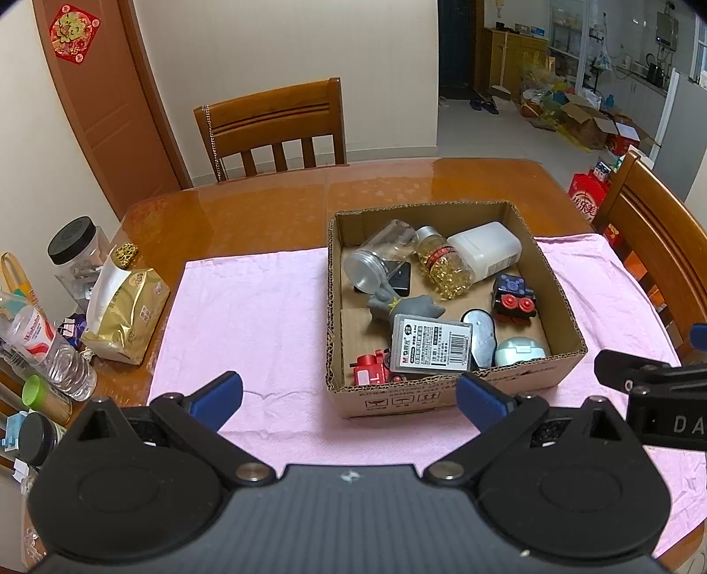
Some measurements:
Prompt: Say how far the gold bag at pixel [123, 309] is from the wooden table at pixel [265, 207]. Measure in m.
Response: 0.307m

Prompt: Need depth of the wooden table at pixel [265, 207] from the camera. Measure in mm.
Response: 564mm

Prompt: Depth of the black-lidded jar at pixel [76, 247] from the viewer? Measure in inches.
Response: 13.8in

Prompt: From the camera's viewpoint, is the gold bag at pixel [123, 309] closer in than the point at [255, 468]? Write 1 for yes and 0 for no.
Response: 0

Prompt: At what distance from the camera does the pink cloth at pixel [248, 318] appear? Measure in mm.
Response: 409mm

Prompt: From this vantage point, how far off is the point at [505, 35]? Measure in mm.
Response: 2308mm

